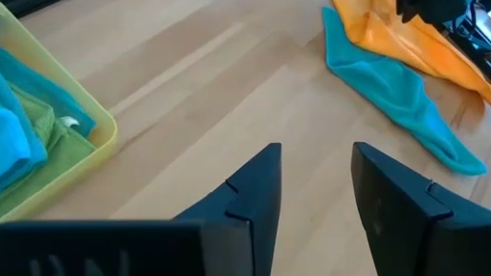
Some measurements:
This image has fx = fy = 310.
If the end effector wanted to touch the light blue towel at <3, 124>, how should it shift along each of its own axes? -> 26.7 cm left / 5.5 cm down / 16.1 cm forward
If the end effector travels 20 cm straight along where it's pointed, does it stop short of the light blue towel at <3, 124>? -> No
